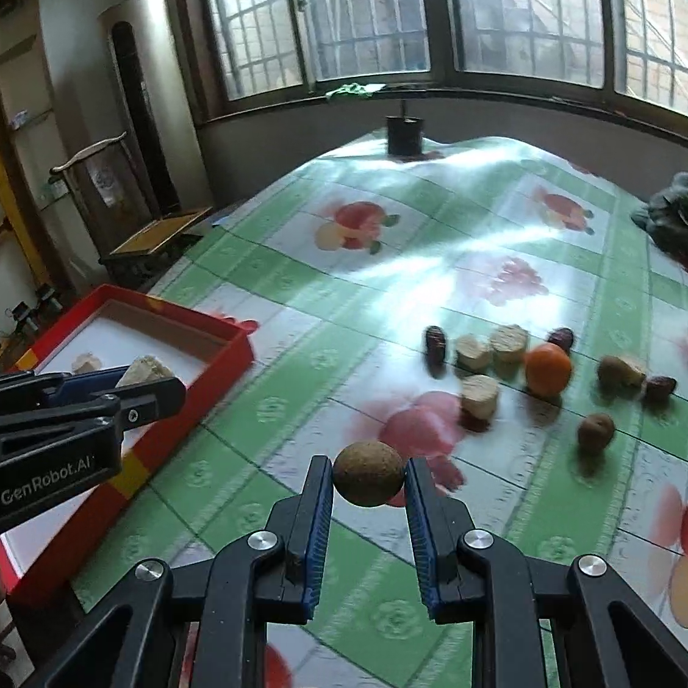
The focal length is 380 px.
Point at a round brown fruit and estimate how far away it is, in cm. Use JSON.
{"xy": [368, 473], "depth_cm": 11.4}
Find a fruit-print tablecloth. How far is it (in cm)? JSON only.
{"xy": [334, 319], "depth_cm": 32.2}
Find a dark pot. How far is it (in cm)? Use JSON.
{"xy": [404, 135], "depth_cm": 47.5}
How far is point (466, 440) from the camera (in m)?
0.220
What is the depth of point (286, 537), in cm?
8.1
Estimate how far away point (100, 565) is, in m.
0.177
